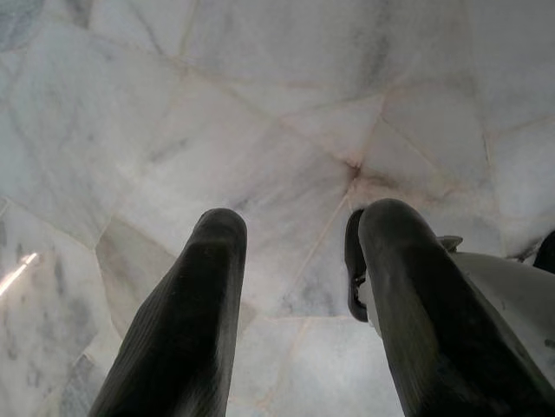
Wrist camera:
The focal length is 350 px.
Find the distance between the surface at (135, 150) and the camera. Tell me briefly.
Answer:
Its depth is about 69.2 centimeters.
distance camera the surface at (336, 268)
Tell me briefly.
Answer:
65.1 centimeters.
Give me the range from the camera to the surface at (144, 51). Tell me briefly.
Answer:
Somewhere near 67.2 centimeters.
